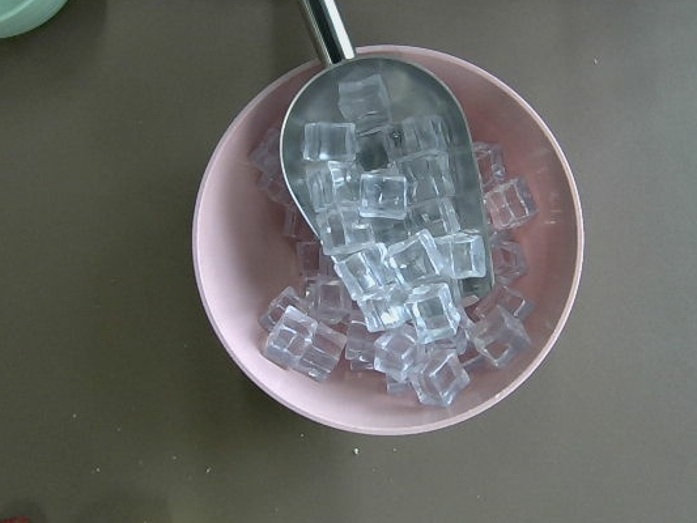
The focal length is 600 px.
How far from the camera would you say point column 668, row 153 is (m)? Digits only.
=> 0.392
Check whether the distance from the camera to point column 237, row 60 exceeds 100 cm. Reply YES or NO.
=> NO
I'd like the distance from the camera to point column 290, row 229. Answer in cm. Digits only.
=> 38.0
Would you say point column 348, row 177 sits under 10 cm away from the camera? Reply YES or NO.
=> NO
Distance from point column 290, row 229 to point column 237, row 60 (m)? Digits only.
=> 0.130
